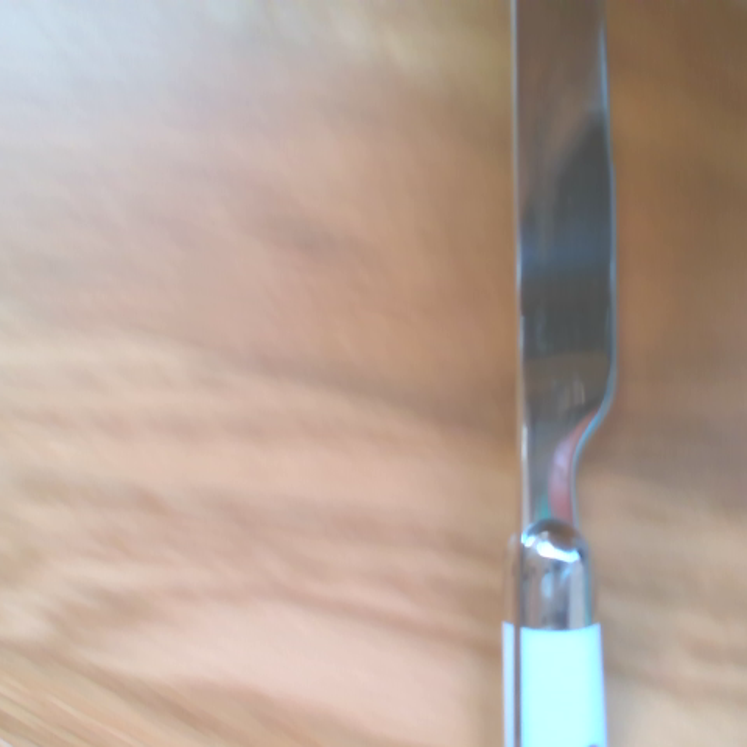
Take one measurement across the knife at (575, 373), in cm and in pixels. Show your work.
True span ≈ 1.4 cm
Edges: (519, 372), (614, 374)
Apparent span = √((614 - 519)² + (374 - 372)²) = 95 px
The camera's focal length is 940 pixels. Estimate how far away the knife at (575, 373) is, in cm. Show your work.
Depth = focal length × true span / apparent span = 940 × 1.4 / 95 = 13.9 cm
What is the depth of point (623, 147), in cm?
13.8
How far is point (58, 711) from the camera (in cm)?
14.2
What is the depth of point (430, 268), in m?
0.139
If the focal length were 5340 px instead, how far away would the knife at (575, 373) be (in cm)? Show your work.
Depth = focal length × true span / apparent span = 5340 × 1.4 / 95 = 78.7 cm
